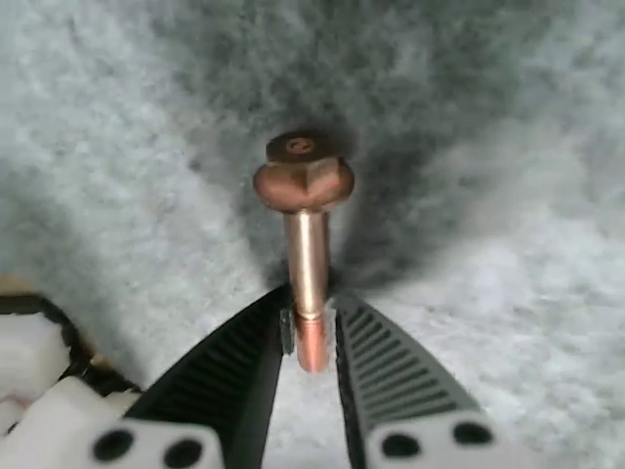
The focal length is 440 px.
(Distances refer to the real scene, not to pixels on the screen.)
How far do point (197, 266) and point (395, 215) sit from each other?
68mm

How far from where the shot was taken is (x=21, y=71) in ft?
0.38

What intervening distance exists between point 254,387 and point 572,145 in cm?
7.9

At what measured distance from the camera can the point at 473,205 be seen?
0.304ft

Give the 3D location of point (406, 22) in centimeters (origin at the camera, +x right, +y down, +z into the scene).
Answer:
(1.6, -3.7, 7.7)

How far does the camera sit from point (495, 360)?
11.7cm

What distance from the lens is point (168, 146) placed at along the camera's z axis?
11.3cm

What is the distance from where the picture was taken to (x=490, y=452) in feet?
0.24

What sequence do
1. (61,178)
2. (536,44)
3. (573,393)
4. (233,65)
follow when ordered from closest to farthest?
(536,44)
(233,65)
(573,393)
(61,178)

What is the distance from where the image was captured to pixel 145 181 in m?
0.12

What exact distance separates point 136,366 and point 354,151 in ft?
0.50

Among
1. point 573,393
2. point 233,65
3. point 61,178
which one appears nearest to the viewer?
point 233,65

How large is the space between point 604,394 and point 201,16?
0.13 metres

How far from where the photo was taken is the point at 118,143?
11.8 cm

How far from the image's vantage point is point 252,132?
10.2 cm

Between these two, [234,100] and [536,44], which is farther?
[234,100]

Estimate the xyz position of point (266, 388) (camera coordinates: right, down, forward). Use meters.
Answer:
(-0.011, 0.037, 0.107)

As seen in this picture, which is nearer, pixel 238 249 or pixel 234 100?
pixel 234 100

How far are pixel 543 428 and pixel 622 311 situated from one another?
0.05 m

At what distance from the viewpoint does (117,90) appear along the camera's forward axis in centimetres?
10.8

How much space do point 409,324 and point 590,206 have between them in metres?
0.05

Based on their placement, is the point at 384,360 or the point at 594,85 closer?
the point at 594,85

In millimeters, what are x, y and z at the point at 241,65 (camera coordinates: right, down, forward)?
(-15, -36, 93)
